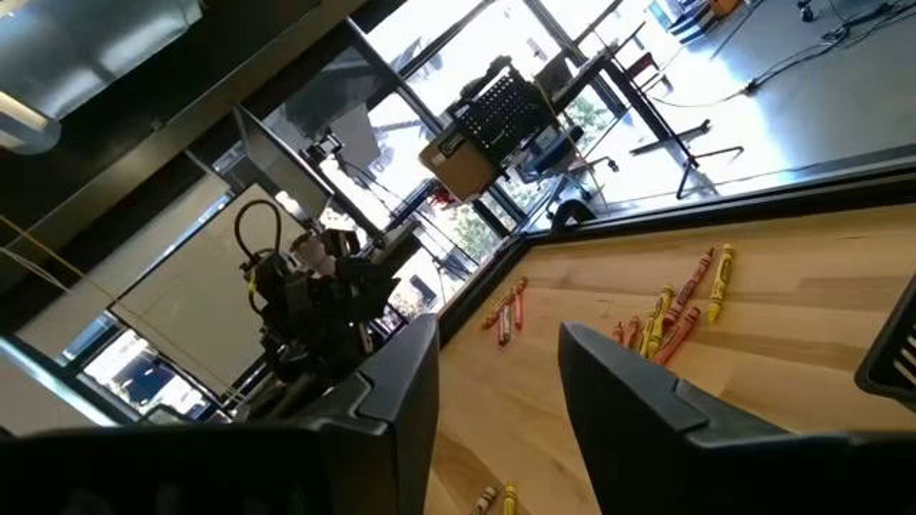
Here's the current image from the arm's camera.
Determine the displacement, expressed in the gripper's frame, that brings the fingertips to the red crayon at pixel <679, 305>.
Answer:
17.5 centimetres to the right, 12.7 centimetres down, 27.2 centimetres forward
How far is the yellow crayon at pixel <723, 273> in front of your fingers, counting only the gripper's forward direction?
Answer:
Roughly 26.9 centimetres
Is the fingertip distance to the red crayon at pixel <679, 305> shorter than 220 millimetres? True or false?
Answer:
False
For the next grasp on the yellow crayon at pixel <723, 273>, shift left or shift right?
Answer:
Right
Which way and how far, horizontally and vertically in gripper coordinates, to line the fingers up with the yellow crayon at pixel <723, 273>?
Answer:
20.7 centimetres to the right, 9.6 centimetres down
